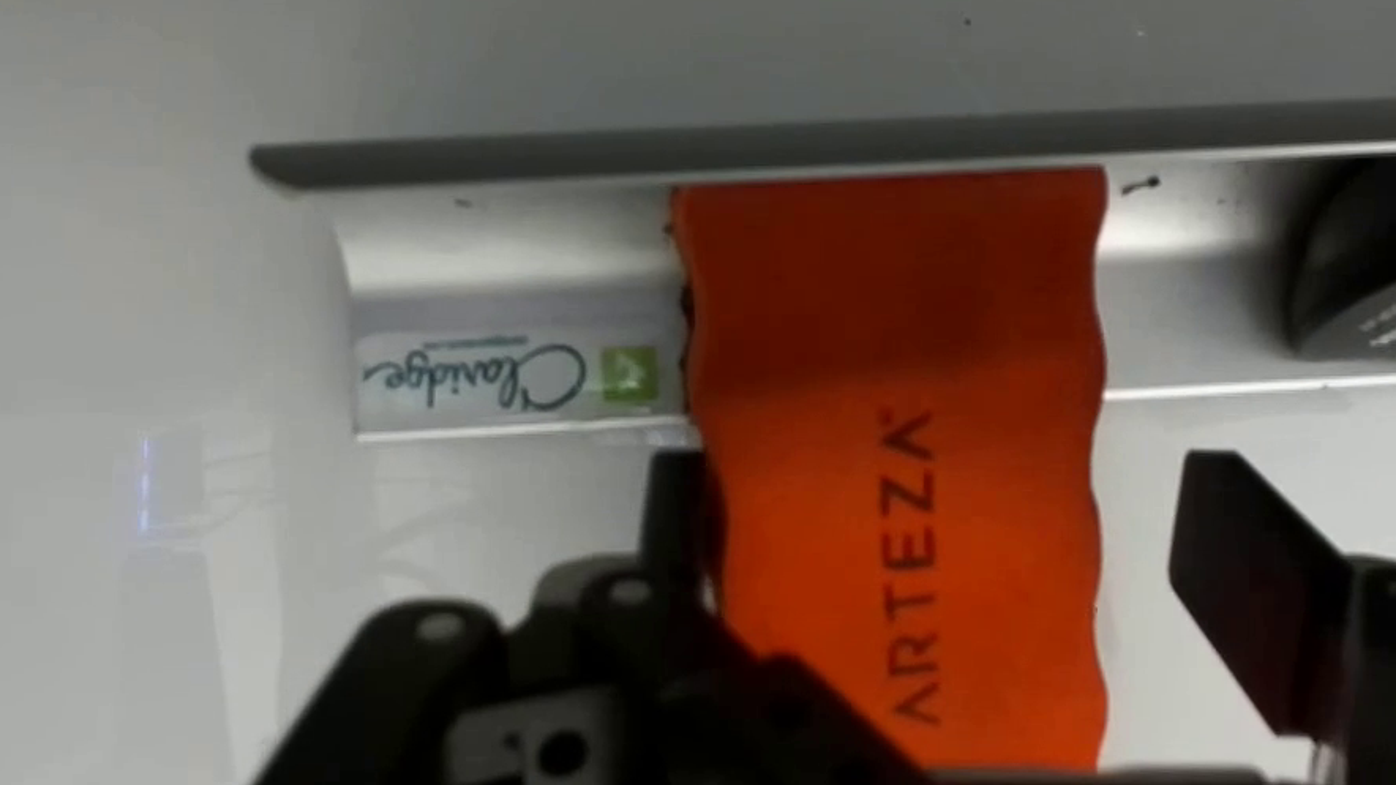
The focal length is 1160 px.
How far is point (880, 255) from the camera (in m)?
0.149
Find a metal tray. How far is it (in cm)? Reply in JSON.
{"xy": [1194, 329], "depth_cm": 19.8}
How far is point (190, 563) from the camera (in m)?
0.210
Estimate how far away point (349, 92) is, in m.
0.202
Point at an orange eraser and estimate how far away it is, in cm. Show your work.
Position in the image: (918, 315)
Opposite edges: (709, 469), (1089, 468)
Size in pixels = sqrt((1089 - 709)**2 + (469 - 468)**2) = 380 px
Actual size ~ 5.2 cm
Depth = focal length * actual size / size in pixels = 1160 * 5.2 / 380 = 15.9 cm
